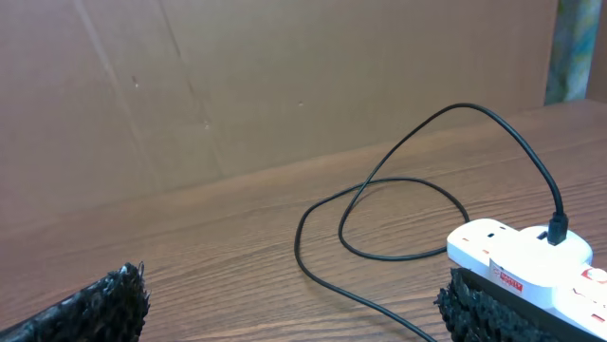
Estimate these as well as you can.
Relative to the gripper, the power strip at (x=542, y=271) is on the right.
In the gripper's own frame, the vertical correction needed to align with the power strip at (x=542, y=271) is 3.6 inches down.
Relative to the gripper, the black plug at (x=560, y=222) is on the right.
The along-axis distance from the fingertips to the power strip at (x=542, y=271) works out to 4.1 inches.
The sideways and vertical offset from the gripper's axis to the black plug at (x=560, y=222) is 7.9 inches right and 2.5 inches down.
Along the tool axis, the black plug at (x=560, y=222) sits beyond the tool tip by 5.0 inches.
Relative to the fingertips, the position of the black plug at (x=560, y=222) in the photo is higher.
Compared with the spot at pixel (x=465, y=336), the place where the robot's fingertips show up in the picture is higher.
